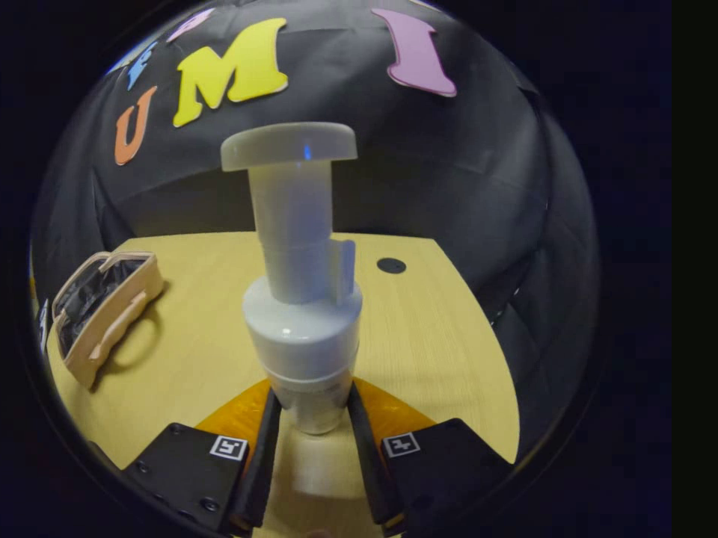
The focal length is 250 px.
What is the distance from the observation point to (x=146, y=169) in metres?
0.466

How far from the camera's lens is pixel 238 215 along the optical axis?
62.0 centimetres

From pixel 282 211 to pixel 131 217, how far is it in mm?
909

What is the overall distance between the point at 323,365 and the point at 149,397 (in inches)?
10.78

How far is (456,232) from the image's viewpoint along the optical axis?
661 millimetres

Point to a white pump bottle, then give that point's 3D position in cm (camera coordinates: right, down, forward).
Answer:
(301, 299), at (-1.9, 1.1, 8.0)

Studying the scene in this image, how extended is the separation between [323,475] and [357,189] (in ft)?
2.025

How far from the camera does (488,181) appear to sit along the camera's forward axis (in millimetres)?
568

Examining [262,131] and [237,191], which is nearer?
[262,131]

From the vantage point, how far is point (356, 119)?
0.473 m

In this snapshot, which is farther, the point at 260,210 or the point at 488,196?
the point at 488,196

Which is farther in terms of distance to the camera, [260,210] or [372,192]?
[372,192]

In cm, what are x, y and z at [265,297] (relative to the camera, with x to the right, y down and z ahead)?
(-3.3, 1.1, 8.3)

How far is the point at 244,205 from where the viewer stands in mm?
603

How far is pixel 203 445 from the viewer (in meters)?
0.053

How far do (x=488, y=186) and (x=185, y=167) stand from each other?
833 millimetres

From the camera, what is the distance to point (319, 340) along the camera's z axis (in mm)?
73

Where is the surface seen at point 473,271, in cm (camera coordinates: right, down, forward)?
(37.9, 0.1, 75.1)
